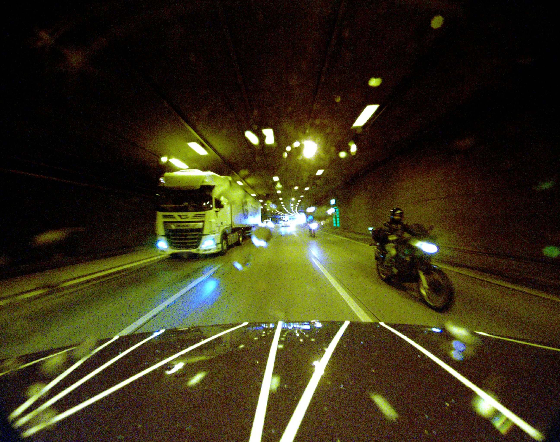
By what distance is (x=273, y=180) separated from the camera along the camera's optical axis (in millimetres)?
15698

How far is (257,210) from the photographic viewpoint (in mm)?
20698

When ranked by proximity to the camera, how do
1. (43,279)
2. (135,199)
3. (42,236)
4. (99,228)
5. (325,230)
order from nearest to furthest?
(43,279), (42,236), (99,228), (135,199), (325,230)

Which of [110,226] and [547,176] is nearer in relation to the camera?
[547,176]

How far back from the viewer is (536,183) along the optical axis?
4867mm

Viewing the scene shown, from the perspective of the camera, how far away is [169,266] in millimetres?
7686

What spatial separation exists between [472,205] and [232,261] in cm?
897

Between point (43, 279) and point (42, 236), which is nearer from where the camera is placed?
point (43, 279)

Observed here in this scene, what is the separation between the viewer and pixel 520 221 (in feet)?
17.4

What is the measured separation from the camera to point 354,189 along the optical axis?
1727 cm

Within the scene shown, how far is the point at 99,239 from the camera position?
1036cm

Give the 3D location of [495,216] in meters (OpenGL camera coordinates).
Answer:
(6.40, 0.20, -5.87)

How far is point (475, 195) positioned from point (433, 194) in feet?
5.81

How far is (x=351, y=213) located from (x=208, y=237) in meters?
14.3

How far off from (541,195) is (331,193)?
20.3 m

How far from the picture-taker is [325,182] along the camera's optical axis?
1944 centimetres

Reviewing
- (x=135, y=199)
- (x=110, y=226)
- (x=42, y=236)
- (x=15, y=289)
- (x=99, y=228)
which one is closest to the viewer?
(x=15, y=289)

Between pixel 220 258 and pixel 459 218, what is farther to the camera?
pixel 220 258

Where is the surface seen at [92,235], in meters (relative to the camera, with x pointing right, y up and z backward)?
(-9.63, -0.60, -10.02)

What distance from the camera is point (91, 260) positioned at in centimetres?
899

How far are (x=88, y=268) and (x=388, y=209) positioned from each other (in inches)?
588

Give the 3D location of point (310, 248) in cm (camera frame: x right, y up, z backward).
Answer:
(173, -145, -1145)

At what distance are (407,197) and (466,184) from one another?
320cm
